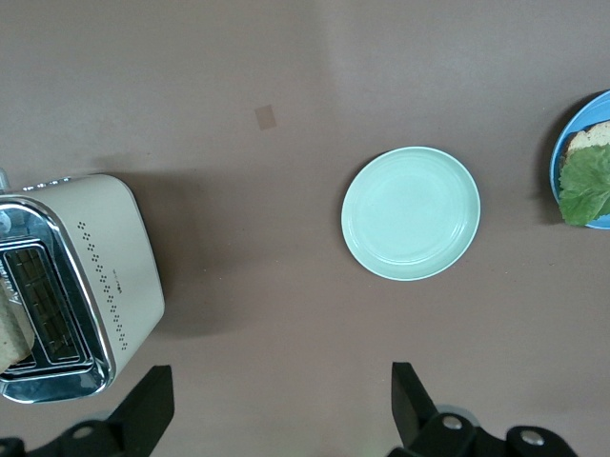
the blue plate @ x=596, y=111 depth: 50 centimetres.
true width of the pale mint-green plate @ x=412, y=205: 20 centimetres.
nearest pick (the pale mint-green plate @ x=412, y=205, the toaster @ x=79, y=268): The toaster.
